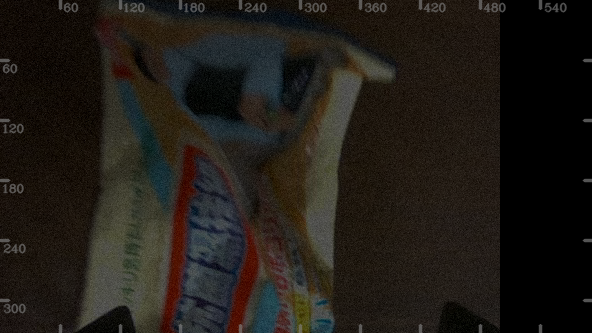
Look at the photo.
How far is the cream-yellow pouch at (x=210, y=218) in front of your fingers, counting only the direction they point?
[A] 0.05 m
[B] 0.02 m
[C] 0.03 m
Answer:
A
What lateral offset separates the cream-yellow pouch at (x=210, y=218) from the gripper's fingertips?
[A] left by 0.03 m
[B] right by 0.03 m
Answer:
A
